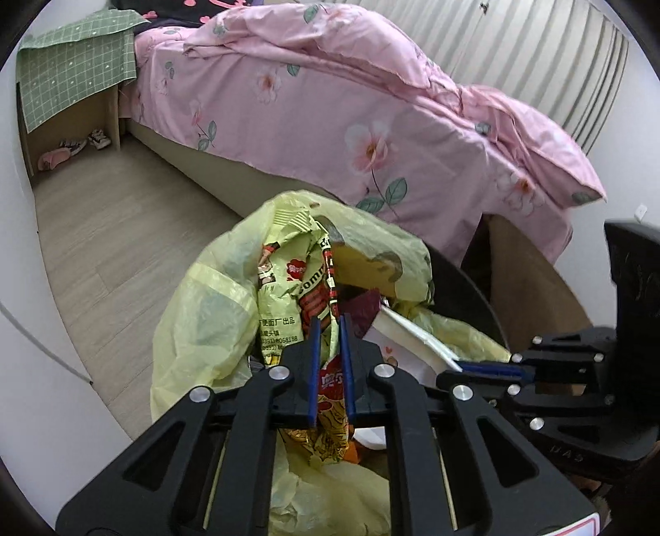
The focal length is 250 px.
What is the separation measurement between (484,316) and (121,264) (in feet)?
2.875

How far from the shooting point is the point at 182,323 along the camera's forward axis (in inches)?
3.71

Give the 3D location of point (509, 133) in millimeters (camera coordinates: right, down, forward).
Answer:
(348, -246, 342)

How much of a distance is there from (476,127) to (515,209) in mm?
175

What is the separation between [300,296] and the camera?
0.125 metres

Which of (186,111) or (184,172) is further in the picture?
(184,172)

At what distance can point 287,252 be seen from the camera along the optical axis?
0.432ft

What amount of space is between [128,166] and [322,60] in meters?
1.036

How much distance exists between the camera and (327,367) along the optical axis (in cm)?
10.6

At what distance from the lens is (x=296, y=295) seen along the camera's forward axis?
0.407ft

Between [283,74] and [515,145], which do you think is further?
[283,74]

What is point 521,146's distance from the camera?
0.335 meters

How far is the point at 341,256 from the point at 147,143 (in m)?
1.265

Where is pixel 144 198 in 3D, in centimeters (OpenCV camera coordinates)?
(-70.6, -24.8, 77.5)

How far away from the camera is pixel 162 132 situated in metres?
0.765

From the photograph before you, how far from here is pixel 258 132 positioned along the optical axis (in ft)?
1.877

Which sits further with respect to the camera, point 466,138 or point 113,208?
point 113,208
